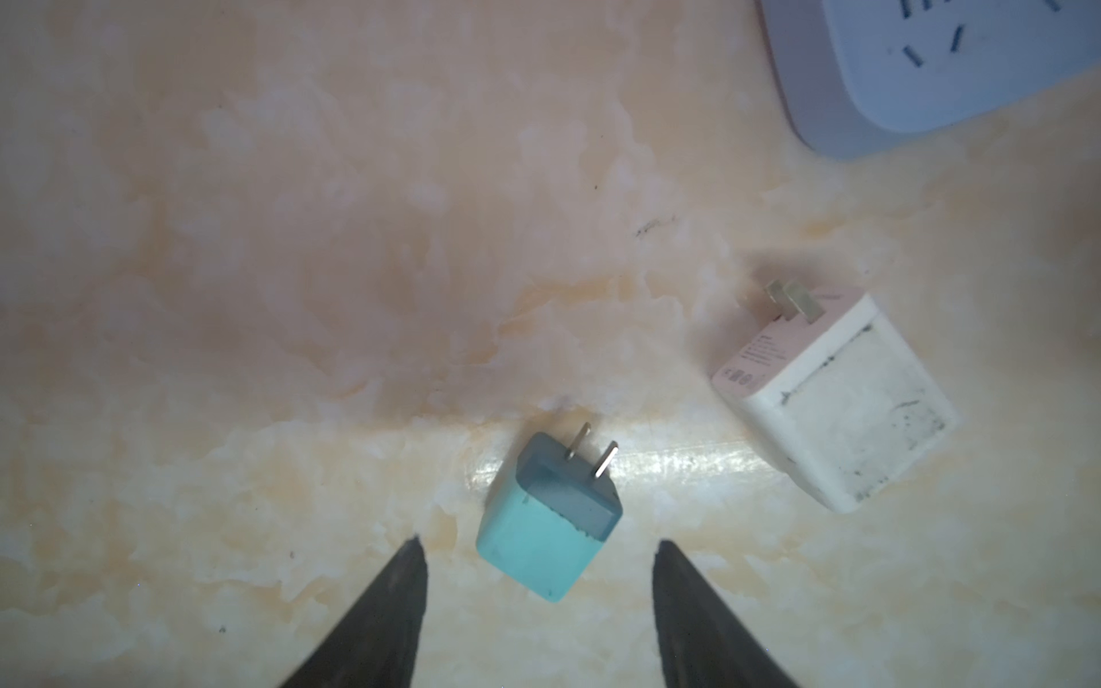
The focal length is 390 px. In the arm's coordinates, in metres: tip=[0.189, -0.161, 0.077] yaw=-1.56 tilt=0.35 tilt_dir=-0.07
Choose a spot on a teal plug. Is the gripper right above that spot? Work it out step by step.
Teal plug: at (556, 509)
Where the gripper would land: (534, 479)
Offset right in the picture ~ 0.008 m
Offset up in the picture ~ -0.011 m
Picture right, in the arm's axes = (cos(yaw), sin(yaw)) = (cos(-1.56), sin(-1.56)) = (0.011, -1.000)
Picture up, in the arm's axes = (-sin(yaw), cos(yaw)) = (1.000, 0.011)
Move = offset right * picture right + offset up * picture up = 0.008 * (0.011, -1.000) + (-0.011) * (1.000, 0.011) = (-0.011, -0.008) m
Goal = tip + move = (0.189, -0.161) + (-0.011, -0.008) = (0.178, -0.169) m
Distance to move = sqrt((-0.011)**2 + (-0.008)**2) = 0.014 m
Lined up (within 0.02 m)? 0.014 < 0.02, so yes
